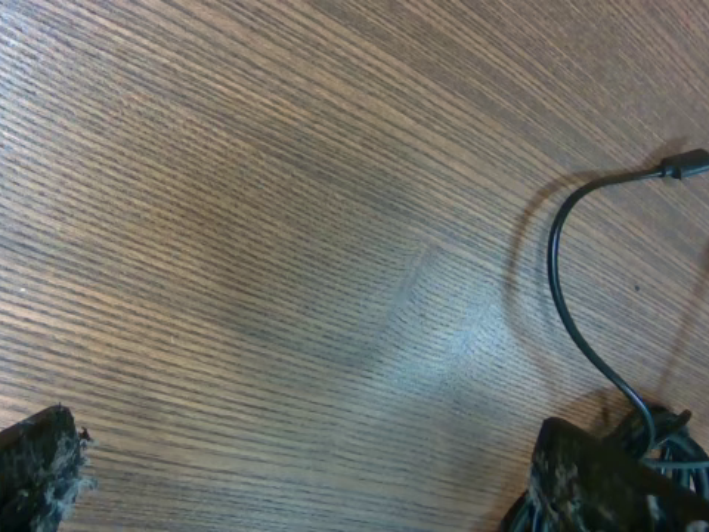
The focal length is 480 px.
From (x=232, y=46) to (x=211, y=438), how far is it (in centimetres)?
11.5

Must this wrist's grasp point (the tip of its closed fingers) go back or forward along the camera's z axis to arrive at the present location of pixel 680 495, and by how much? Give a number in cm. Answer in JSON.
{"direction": "back", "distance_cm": 2.7}

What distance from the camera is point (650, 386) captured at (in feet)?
0.806

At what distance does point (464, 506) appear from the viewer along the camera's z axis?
0.205 m

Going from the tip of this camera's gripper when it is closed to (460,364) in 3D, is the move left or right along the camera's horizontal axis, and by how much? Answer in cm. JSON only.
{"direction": "right", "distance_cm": 4.9}

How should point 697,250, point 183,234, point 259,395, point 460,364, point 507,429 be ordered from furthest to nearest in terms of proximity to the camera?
point 697,250 > point 507,429 > point 460,364 > point 259,395 > point 183,234

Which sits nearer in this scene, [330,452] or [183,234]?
[183,234]

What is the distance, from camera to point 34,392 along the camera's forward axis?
0.392 feet

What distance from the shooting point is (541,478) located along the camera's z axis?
0.322 ft

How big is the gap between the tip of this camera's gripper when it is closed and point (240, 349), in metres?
0.056

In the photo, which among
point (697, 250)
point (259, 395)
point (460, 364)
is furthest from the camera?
point (697, 250)

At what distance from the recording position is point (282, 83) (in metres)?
0.133

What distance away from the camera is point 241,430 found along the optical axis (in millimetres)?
150

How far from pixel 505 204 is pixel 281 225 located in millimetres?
85

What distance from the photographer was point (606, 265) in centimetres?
21.1

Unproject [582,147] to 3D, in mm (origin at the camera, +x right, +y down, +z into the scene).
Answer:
(86, -45, 190)

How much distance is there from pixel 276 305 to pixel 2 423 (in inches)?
3.16

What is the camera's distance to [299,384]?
15.6cm

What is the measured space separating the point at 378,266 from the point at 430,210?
26 millimetres

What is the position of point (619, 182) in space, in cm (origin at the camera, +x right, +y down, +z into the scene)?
(10.6, -3.3, 20.1)

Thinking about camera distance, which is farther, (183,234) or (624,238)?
(624,238)

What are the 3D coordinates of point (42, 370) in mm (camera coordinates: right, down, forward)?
(-83, 28, 119)

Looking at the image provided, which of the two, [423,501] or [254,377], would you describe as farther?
[423,501]

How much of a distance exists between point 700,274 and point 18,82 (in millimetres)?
284

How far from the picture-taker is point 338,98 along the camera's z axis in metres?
0.141

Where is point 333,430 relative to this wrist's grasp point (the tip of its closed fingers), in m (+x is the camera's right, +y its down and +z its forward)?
(0.002, 0.023, 0.071)

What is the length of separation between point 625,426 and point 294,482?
0.535 feet
